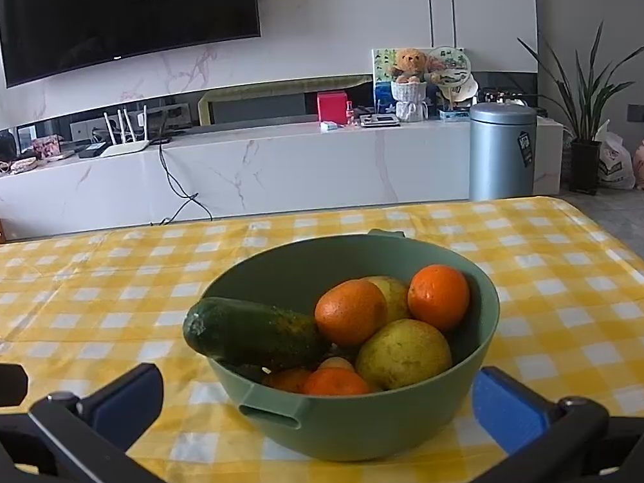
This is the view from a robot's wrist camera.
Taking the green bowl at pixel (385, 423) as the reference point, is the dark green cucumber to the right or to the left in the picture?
Left
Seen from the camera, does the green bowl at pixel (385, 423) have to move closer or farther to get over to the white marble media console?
Farther
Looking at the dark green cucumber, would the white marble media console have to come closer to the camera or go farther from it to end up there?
Closer
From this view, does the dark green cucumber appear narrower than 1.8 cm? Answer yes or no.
No
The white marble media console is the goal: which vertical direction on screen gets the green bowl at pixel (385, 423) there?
Up
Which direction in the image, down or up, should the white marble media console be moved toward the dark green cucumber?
Down
